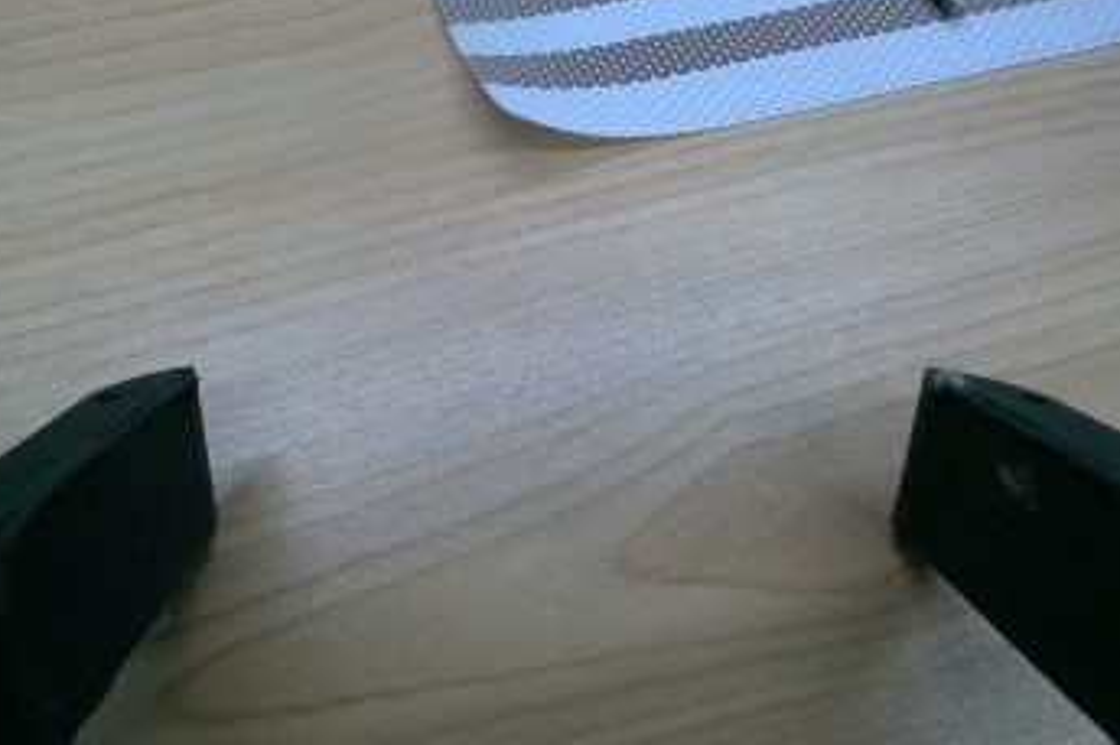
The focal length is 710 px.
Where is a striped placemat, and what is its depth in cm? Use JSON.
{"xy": [613, 50], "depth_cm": 13.6}
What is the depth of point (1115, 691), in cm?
6.1
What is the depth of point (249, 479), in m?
0.100
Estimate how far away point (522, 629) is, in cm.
9.1
